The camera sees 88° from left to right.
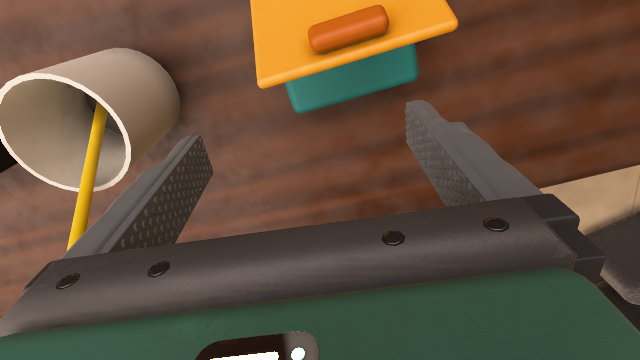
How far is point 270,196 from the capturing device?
17.87 inches

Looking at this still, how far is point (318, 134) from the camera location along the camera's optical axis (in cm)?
41.0

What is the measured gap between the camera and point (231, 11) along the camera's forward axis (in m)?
0.342

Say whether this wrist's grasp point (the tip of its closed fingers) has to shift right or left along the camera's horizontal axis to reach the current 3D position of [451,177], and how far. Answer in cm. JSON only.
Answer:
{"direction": "right", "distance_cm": 5.5}

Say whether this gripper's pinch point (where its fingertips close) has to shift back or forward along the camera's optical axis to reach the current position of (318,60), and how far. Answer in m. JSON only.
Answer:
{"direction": "forward", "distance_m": 0.027}

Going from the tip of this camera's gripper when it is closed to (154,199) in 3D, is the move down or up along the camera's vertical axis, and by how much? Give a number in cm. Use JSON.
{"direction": "down", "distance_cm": 3.0}

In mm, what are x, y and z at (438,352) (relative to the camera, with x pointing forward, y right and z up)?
(46, 16, -24)

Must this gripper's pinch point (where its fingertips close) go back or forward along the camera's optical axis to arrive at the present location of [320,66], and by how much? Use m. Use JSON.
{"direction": "forward", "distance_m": 0.027}

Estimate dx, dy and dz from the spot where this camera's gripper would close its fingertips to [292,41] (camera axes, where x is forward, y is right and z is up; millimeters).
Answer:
(42, -10, 71)

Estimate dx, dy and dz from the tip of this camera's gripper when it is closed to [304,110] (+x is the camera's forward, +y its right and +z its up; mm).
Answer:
(155, -7, 48)

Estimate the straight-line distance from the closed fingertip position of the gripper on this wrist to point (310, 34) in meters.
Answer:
0.071

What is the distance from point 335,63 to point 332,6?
0.053m

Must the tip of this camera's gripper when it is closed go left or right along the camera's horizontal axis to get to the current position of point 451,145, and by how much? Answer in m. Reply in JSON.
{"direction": "right", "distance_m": 0.057}

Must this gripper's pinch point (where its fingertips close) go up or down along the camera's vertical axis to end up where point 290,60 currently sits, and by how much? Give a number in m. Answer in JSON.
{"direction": "up", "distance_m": 0.055}

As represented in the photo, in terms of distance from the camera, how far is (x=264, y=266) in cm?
6.8

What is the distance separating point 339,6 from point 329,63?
2.06 inches

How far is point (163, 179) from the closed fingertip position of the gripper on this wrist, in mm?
76

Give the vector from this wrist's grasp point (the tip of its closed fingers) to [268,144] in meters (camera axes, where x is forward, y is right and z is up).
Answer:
(0.232, -0.056, 0.021)

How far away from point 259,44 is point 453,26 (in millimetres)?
126

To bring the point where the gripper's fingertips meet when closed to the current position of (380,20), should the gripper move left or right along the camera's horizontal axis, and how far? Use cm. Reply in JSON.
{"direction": "right", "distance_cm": 4.4}
